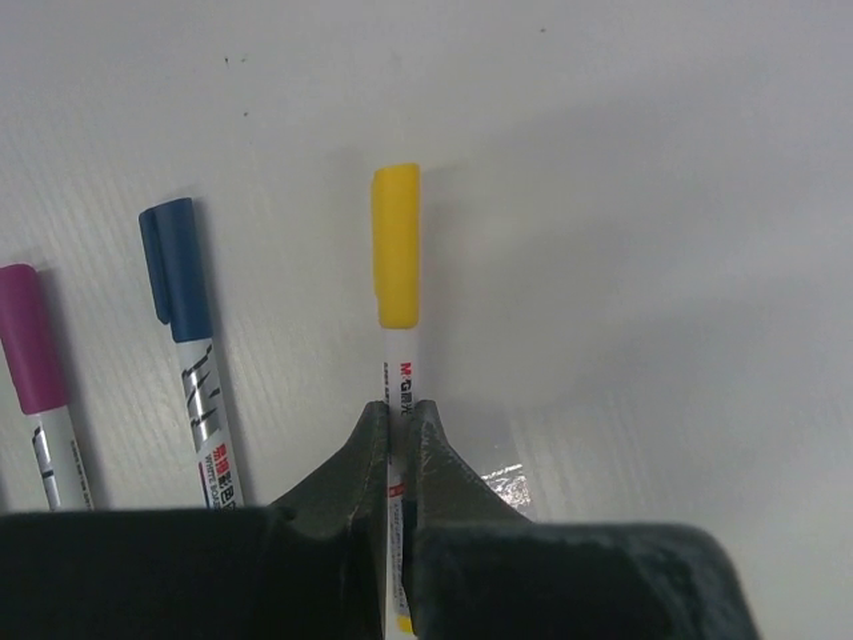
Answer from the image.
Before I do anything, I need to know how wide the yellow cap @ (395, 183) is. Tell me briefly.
Around 1.2 centimetres across.
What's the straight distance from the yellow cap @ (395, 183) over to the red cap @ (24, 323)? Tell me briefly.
Looks like 11.4 centimetres.
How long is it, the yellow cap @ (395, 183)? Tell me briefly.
Estimated 4.1 centimetres.
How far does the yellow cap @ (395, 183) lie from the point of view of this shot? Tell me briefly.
12.7 centimetres from the camera.
